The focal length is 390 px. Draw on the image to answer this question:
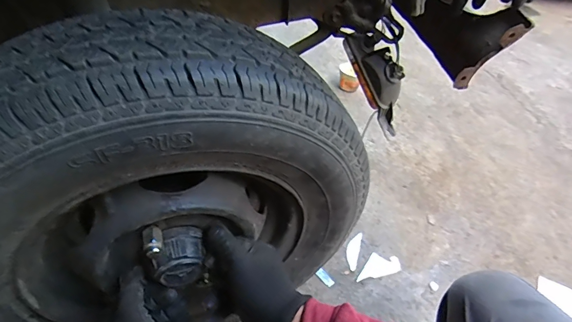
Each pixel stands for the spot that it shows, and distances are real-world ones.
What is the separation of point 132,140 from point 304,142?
160mm

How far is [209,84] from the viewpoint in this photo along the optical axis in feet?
1.054

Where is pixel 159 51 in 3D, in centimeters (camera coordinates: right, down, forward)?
(-10.3, -8.9, 31.8)

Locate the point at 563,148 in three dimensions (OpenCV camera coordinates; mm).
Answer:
(1027, -47, 1451)

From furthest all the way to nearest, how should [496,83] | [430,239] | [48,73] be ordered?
[496,83]
[430,239]
[48,73]

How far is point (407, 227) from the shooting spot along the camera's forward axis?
1.082 m

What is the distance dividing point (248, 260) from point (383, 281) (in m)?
0.602

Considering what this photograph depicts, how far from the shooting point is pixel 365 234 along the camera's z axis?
1.037 metres

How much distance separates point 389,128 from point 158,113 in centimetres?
51.5

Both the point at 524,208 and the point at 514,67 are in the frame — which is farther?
the point at 514,67

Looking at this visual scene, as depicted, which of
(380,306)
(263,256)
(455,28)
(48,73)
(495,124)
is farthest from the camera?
(495,124)

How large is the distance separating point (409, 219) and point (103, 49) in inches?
38.16

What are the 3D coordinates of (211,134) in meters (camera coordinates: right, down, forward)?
(-0.064, -0.023, 0.337)

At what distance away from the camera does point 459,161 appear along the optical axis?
4.322 feet

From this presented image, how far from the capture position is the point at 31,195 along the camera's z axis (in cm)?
32.1

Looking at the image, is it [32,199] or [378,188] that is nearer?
[32,199]

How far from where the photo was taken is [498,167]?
1.309 meters

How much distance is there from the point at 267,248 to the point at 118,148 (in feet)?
0.726

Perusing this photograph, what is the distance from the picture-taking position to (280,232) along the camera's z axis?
0.574m

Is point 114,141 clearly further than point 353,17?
No

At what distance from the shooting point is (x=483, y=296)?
55.2 cm

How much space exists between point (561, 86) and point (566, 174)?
666 millimetres

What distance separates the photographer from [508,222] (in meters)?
1.151
